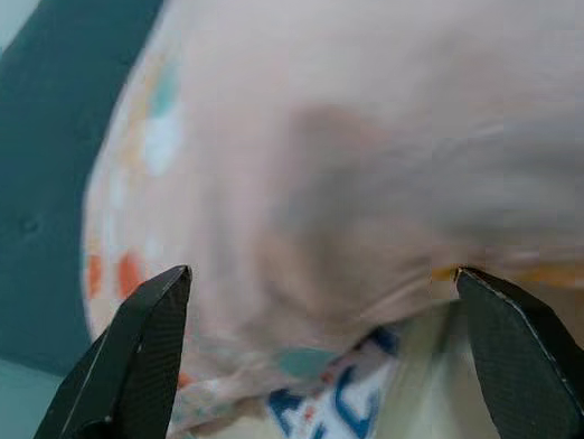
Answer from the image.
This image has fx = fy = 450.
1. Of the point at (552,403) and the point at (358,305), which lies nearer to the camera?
the point at (552,403)
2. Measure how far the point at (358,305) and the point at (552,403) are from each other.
approximately 2.8 inches
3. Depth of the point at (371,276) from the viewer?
approximately 4.9 inches
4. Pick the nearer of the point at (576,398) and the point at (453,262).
the point at (576,398)
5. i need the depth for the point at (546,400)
approximately 3.0 inches
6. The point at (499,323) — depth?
approximately 3.6 inches
